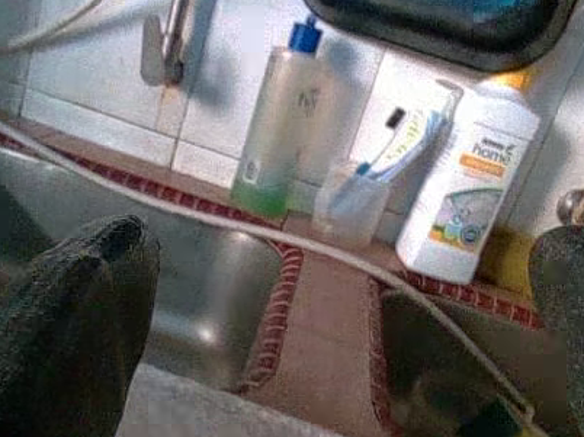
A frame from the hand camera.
Relative to the camera, pixel (406, 230) sits at a depth of 61.6 cm.
The photo places pixel (350, 92) at a depth of 63.1 cm.
Straight-line distance, pixel (406, 230) to pixel (211, 173): 23.1 cm.
From the lens, pixel (512, 131) is about 55.3 cm away.
Pixel (512, 131) and pixel (568, 129) are 10.7 cm apart.
